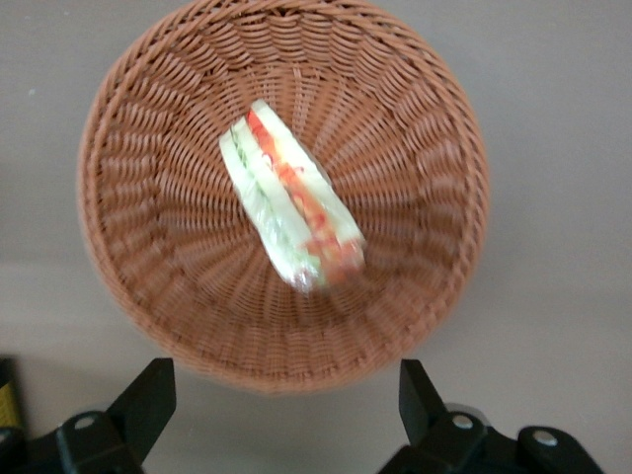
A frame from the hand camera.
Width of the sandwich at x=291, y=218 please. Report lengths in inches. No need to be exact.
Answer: 2 in
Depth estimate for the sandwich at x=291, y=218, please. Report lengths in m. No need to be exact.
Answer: 0.21 m
